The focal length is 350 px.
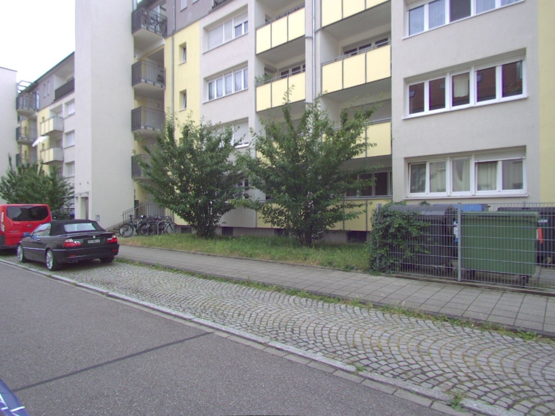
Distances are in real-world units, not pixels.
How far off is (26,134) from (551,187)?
4768 centimetres

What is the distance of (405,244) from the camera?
732 cm

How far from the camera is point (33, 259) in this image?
33.6ft

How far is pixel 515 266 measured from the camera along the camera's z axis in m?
6.24

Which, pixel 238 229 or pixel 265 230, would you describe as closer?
pixel 265 230

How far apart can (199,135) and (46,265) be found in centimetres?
792

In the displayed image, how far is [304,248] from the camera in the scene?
1117cm

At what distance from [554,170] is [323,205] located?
20.9ft

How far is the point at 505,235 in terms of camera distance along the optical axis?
20.8ft

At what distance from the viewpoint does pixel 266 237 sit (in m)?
14.1

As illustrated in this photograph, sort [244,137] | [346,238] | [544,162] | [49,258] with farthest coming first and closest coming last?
[244,137] > [346,238] > [544,162] > [49,258]

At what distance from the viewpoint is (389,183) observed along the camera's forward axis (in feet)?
47.8

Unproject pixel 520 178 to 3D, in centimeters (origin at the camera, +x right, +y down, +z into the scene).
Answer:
(725, -88, 1063)

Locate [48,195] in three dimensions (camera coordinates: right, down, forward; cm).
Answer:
(-1788, -95, 2623)

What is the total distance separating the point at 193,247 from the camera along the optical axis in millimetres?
12360

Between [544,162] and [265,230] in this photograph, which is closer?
[544,162]

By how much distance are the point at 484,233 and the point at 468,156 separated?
5746 mm

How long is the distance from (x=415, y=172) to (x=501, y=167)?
2.58 metres

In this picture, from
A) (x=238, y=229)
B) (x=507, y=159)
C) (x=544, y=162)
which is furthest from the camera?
(x=238, y=229)

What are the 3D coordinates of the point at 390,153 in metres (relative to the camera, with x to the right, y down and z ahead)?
(4.09, -1.93, 12.72)

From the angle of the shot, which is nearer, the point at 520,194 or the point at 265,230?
the point at 520,194

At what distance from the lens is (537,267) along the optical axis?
615cm

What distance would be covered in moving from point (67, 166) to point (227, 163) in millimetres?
25094
